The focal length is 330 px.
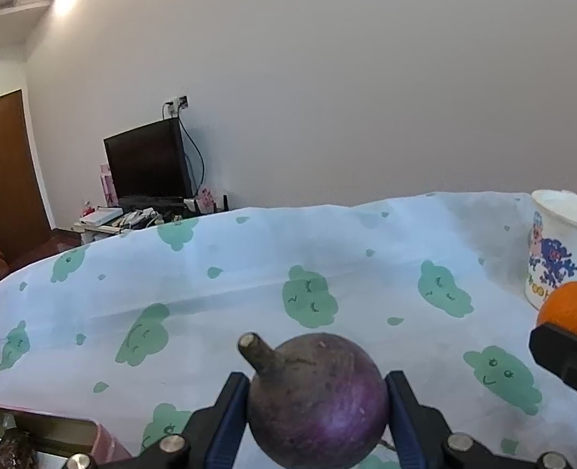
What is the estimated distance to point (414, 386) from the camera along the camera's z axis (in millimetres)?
178

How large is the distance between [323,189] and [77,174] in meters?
2.432

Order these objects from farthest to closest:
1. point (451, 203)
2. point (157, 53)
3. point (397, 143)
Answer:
point (157, 53)
point (397, 143)
point (451, 203)

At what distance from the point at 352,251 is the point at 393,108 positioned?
1.004m

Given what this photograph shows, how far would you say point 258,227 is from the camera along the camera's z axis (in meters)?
0.309

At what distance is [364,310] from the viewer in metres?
0.259

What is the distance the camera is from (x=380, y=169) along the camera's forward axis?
48.23 inches

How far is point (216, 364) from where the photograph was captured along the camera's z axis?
0.714ft

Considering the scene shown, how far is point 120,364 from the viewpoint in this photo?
22.9 centimetres

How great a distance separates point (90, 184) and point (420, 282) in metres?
2.898

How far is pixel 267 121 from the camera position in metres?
1.409

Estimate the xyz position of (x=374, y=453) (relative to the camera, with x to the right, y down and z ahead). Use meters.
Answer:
(0.044, 0.112, 0.140)

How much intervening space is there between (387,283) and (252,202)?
136.9 cm

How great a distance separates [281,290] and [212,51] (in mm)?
1535

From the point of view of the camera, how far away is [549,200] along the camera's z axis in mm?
228

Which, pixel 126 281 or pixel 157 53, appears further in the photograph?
pixel 157 53

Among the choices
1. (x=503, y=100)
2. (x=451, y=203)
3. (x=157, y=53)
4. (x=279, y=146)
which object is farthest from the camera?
(x=157, y=53)

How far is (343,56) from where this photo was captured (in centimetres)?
113.1

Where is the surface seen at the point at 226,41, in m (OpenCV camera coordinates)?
(-0.306, -0.924, 1.358)

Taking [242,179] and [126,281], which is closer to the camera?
[126,281]

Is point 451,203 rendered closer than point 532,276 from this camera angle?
No

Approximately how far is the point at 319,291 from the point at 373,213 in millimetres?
98

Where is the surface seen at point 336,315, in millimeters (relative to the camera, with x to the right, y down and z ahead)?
(38, 65, 258)
